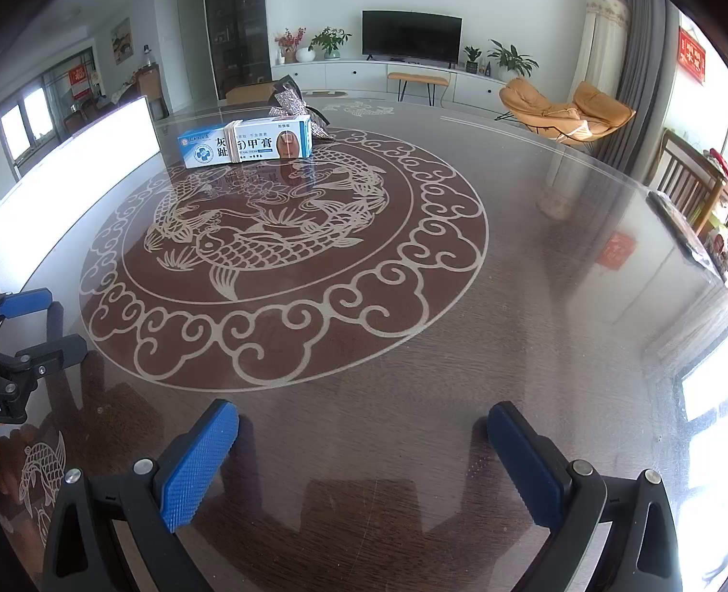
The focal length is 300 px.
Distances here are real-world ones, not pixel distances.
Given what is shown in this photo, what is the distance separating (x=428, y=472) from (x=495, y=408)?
35 millimetres

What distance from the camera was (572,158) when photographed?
33.4 centimetres

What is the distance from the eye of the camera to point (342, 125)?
0.328 metres

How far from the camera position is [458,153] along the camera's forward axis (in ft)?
0.908

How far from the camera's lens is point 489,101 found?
6.594 feet

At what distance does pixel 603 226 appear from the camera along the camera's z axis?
21.2 cm

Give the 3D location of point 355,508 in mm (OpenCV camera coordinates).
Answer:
(-3, 76, 86)

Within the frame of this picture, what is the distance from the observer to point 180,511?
52mm

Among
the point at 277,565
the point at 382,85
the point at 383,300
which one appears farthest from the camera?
the point at 382,85

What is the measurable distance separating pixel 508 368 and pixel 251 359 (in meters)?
0.118

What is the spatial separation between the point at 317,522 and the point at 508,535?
74mm

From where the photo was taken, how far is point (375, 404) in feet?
0.369

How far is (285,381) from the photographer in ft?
0.388

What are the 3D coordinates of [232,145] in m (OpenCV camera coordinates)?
(-0.126, -0.150, 0.242)

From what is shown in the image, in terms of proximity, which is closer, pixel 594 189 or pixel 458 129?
pixel 594 189

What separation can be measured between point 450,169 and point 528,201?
0.077 m

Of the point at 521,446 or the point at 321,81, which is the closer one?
the point at 521,446

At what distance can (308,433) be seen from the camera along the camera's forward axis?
0.342ft

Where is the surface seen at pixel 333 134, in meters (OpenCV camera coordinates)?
(-0.034, -0.189, 0.306)

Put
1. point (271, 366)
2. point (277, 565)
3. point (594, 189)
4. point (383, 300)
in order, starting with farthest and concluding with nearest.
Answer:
1. point (594, 189)
2. point (383, 300)
3. point (271, 366)
4. point (277, 565)

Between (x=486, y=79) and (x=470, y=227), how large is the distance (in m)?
2.677

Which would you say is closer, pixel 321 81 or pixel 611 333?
pixel 611 333

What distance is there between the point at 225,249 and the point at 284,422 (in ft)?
0.391
